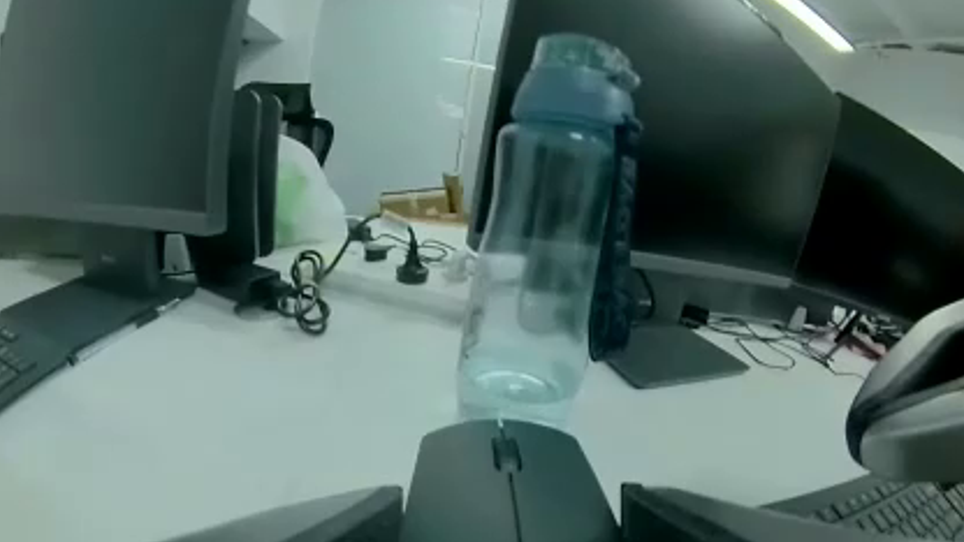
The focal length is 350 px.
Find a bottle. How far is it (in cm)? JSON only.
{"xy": [524, 346], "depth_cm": 19.9}
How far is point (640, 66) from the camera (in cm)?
25.4
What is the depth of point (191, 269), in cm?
39.0
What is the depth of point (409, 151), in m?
2.438
